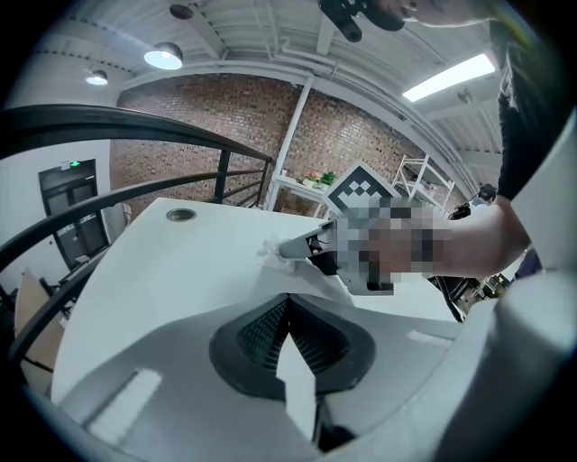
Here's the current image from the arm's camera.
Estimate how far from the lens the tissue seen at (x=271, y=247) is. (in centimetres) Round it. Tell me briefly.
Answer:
Maybe 26 cm.
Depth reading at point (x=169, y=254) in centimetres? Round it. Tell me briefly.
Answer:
Approximately 16 cm.
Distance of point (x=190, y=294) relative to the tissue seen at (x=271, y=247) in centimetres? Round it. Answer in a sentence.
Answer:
I'd say 16 cm.
